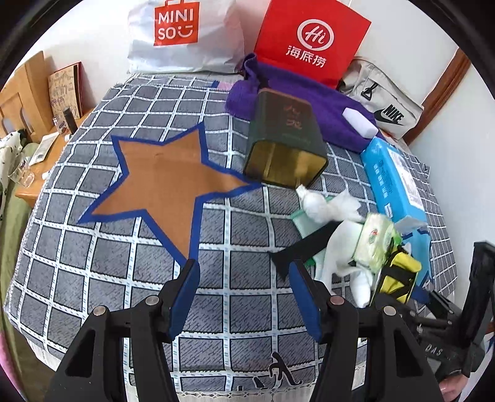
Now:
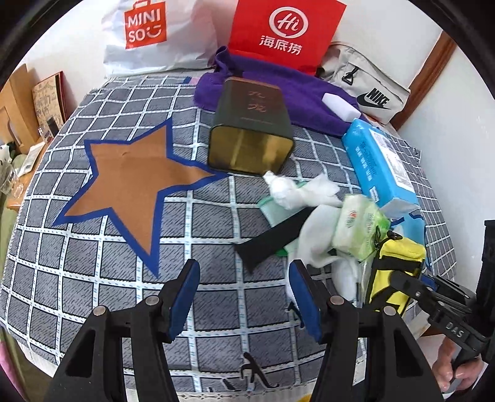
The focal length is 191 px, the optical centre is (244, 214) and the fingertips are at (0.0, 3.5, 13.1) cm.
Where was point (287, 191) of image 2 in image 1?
[319, 206]
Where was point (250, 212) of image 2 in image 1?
[283, 223]
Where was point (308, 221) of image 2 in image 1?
[334, 234]
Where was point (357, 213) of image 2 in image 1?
[378, 232]
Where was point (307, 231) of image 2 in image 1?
[333, 243]
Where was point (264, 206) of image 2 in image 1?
[296, 218]
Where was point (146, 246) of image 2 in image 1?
[184, 251]
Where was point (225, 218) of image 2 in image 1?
[261, 227]
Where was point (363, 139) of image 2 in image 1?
[381, 157]
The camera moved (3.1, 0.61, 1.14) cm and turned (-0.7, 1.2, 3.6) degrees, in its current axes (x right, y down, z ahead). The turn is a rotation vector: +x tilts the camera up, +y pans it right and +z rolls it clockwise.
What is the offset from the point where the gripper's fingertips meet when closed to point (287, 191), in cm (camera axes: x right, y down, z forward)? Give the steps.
Same point in image 1: (319, 206)
Lens distortion: too large to triangulate
Depth ≈ 17.4 cm
Right of the camera = (x - centre x) · depth / focal length = (287 - 244) · 17.4 / 191 = 3.9 cm
Down from the camera = (y - centre y) · depth / focal length = (191 - 214) · 17.4 / 191 = -2.1 cm
From the fingertips = (right, down, depth) - fingertips = (3.9, -2.1, 17.4) - (0.0, 3.5, 13.1) = (3.9, -5.6, 4.3) cm
Would the fingertips close on that exact spot? no
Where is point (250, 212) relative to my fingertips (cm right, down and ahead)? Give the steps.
Same point in image 1: (283, 223)
Lens distortion: small
Corrected for the turn = (283, 223) rotated by (0.7, -1.2, -3.6) degrees = (279, 218)
Shift in x = 279 - 250 = 29 px
Pixels from centre = 279 - 244 = 35 px
Depth = (focal length · move right - pixels from centre · move ahead) / shift = (191 · 3.1 - 35 · 1.14) / 29 = (592.1 - 39.9) / 29 = 552.2 / 29 = 19.0 cm
Right of the camera = (x - centre x) · depth / focal length = (250 - 244) · 19.0 / 191 = 0.6 cm
Down from the camera = (y - centre y) · depth / focal length = (212 - 214) · 19.0 / 191 = -0.2 cm
From the fingertips = (right, down, depth) - fingertips = (0.6, -0.2, 19.0) - (0.0, 3.5, 13.1) = (0.6, -3.7, 5.9) cm
Would the fingertips close on that exact spot? no
